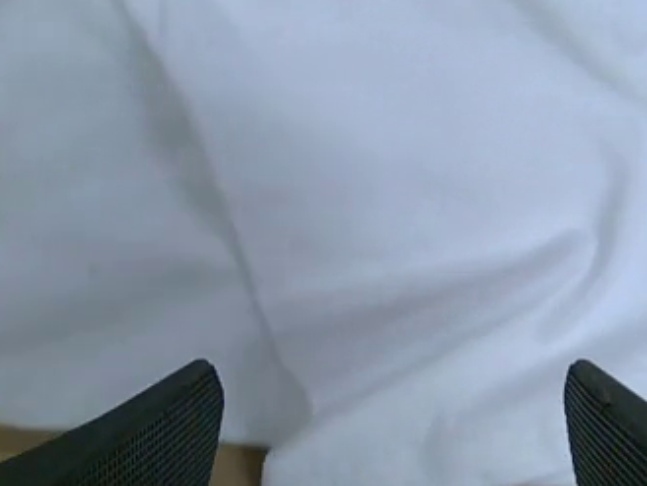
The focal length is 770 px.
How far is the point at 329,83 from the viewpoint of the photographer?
0.191 metres

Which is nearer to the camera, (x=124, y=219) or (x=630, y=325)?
(x=124, y=219)

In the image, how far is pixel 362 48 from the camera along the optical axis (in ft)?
0.632

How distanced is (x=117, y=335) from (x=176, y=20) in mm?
75

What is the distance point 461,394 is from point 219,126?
103 millimetres

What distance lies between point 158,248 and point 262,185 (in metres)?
0.029

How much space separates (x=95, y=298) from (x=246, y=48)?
6.9 cm

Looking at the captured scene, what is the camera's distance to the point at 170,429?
0.410 ft

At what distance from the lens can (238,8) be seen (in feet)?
0.597

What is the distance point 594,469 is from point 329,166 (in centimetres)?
10.1

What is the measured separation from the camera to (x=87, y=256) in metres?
0.188

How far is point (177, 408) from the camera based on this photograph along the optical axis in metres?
0.129

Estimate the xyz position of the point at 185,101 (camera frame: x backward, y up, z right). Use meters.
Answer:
(-0.182, 0.032, -0.031)

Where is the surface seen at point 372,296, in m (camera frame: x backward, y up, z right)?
(-0.205, -0.014, 0.013)

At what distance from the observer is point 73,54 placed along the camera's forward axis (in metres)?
0.177

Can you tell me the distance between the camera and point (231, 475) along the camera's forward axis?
21.7 centimetres

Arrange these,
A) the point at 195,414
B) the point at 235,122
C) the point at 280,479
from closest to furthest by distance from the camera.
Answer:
the point at 195,414 → the point at 235,122 → the point at 280,479

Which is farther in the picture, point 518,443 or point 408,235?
point 518,443

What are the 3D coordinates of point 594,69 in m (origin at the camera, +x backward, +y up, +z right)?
(-0.210, 0.049, 0.076)

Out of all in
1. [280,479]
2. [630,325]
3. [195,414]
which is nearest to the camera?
[195,414]

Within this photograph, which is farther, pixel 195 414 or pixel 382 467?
pixel 382 467

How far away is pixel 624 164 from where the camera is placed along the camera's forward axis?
0.213 metres
